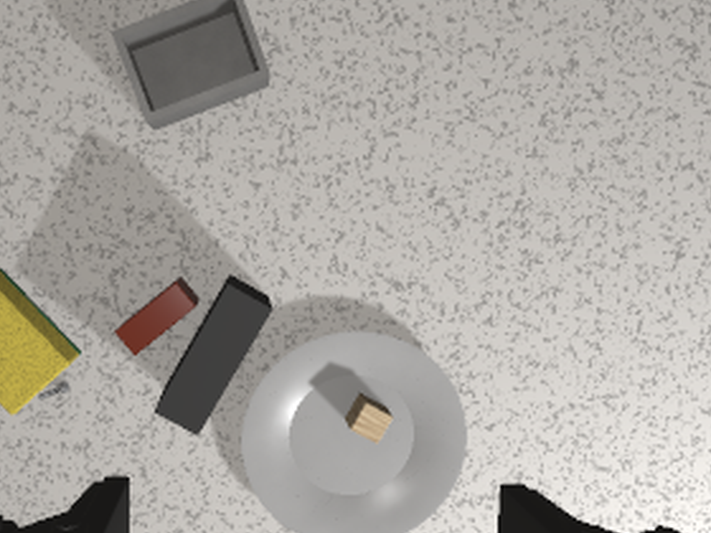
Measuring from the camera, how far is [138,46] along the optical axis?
1.381ft

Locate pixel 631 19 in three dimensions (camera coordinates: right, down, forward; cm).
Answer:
(21.2, -19.6, 50.7)

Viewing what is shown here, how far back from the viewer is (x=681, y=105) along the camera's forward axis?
524 mm

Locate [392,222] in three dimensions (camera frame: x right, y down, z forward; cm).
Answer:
(2.6, -3.6, 48.6)

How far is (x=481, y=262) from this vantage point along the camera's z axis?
1.657ft

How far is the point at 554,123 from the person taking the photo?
504 mm

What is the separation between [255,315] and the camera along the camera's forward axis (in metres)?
0.410

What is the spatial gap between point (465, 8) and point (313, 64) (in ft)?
0.420

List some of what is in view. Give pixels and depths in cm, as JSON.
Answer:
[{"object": "block", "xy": [214, 354], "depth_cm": 40.7}, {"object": "sponge", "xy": [1, 338], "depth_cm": 39.4}, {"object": "plate", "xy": [341, 468], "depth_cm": 49.6}, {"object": "tray", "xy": [194, 57], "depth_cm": 43.5}]

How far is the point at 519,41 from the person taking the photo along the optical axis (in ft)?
1.610

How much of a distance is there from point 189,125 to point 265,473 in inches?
11.70

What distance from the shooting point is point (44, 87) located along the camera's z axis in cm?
41.6

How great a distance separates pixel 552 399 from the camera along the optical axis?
20.93 inches
